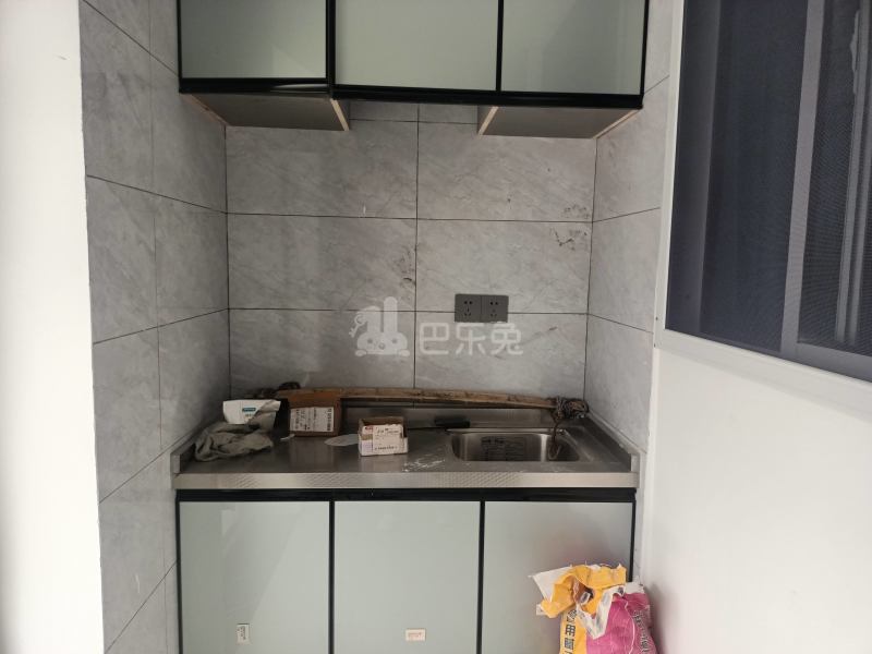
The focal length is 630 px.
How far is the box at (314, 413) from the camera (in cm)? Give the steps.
Edge pixels: (289, 412), (342, 412)
True size ≈ 16.6 cm
Size in the image = 342 − 289 = 53 px
Depth = focal length × true size ÷ size in the image = 630 × 16.6 ÷ 53 = 197.3 cm
